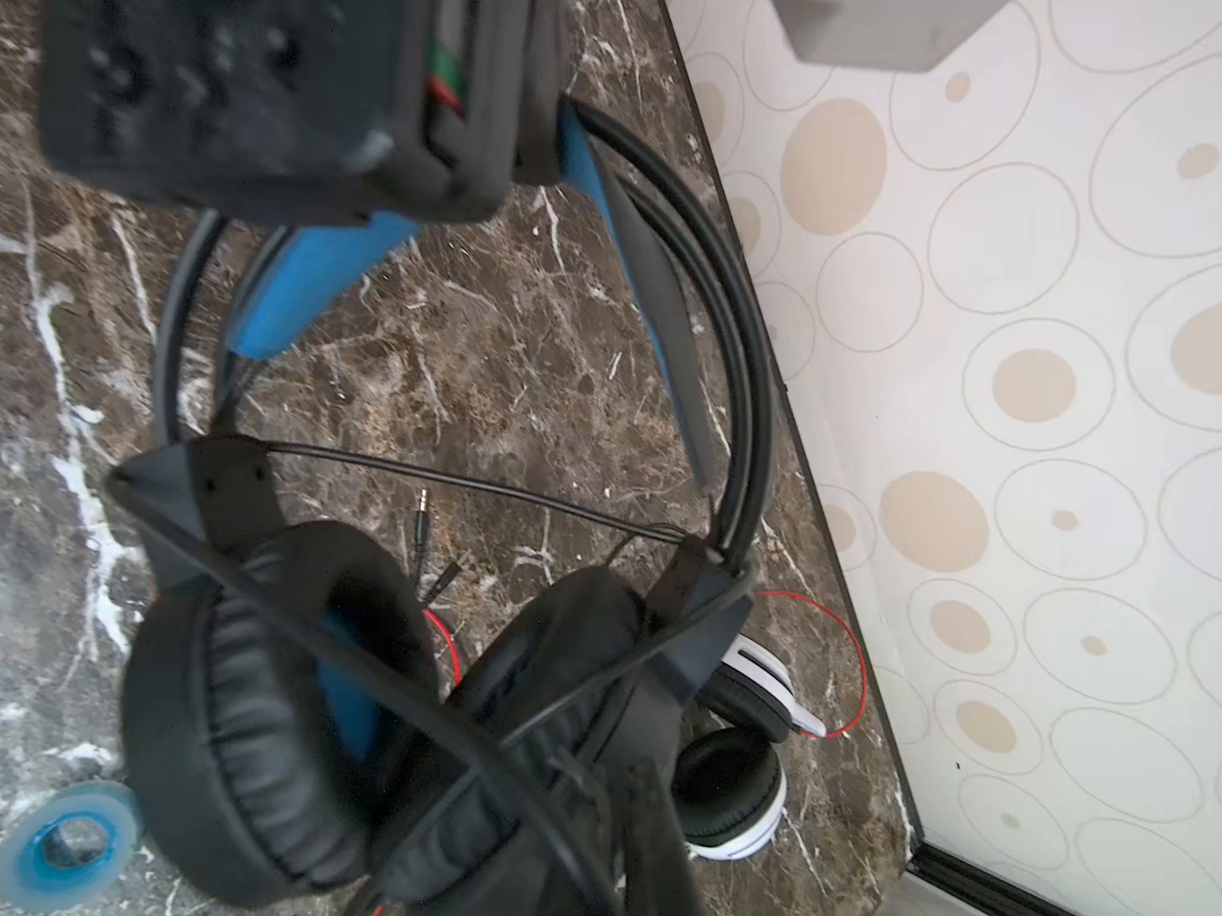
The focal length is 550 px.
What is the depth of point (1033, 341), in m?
0.432
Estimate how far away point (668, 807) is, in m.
0.079
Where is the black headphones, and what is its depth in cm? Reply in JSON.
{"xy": [310, 777], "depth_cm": 13.5}
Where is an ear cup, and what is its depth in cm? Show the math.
Pixel: (726, 786)
Opposite edges: (706, 736), (745, 833)
Size in pixels = sqrt((745 - 706)**2 + (833 - 736)**2) = 105 px
True size ~ 8.5 cm
Distance = focal length * true size / size in pixels = 550 * 8.5 / 105 = 44.5 cm
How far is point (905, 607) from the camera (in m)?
0.607
